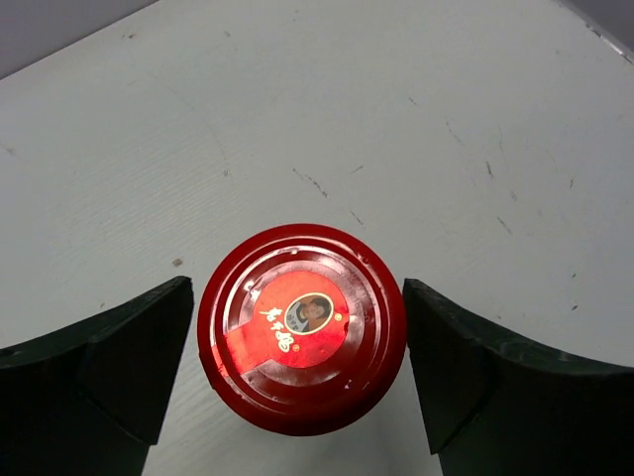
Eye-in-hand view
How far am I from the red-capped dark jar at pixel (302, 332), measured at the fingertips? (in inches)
1.3 in

